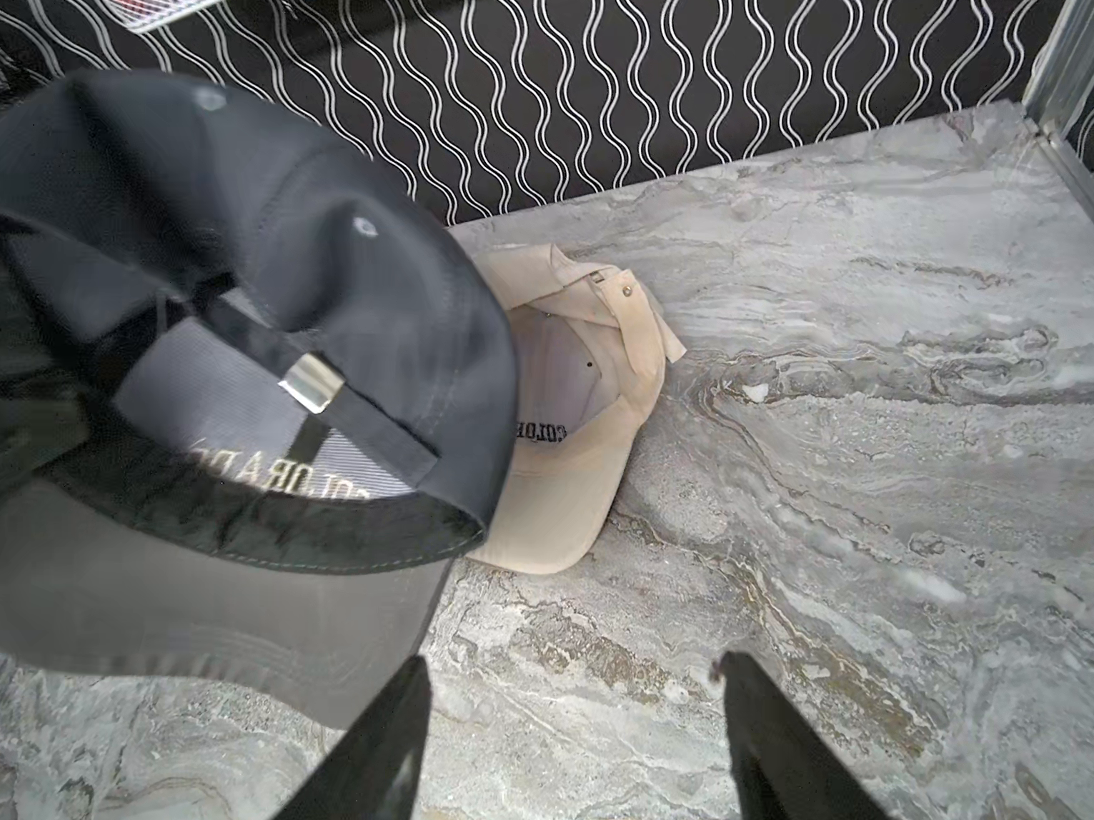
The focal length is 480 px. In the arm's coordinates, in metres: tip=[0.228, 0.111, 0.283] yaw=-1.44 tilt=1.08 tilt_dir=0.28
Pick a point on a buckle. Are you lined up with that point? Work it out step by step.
Buckle: at (311, 384)
Where the gripper would land if it went straight down: (692, 735)
Offset right in the picture: about -0.141 m
Offset up in the picture: about 0.119 m
Picture right, in the arm's axes = (cos(yaw), sin(yaw)) = (cos(-1.44), sin(-1.44)) = (0.130, -0.991)
Picture up, in the arm's axes = (-sin(yaw), cos(yaw)) = (0.991, 0.130)
Move = offset right * picture right + offset up * picture up = -0.141 * (0.130, -0.991) + 0.119 * (0.991, 0.130) = (0.100, 0.155) m
Goal = tip + move = (0.228, 0.111) + (0.100, 0.155) = (0.328, 0.266) m
Length of the move = sqrt(0.100^2 + 0.155^2) = 0.184 m
Lined up (within 0.02 m)? 0.184 >= 0.02, so no
